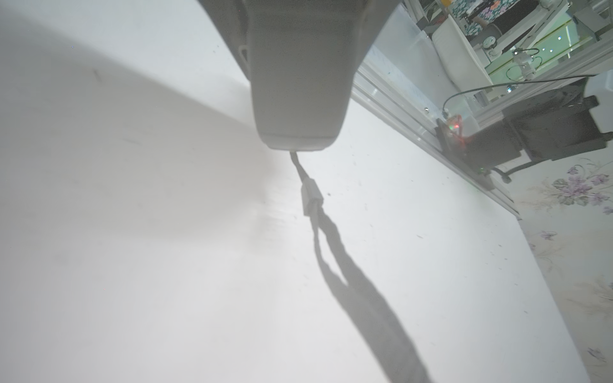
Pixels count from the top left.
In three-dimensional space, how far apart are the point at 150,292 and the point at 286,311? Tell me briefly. Somewhere around 5.1 cm.
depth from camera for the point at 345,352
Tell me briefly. The depth is 10.2 cm.
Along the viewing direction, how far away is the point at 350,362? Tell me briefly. 10.1 cm, roughly.
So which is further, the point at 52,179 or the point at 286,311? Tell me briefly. Probably the point at 286,311.
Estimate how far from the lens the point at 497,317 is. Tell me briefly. It's 23.0 cm away.
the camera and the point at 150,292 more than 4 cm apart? yes
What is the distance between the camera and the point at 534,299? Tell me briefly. About 34.5 cm.
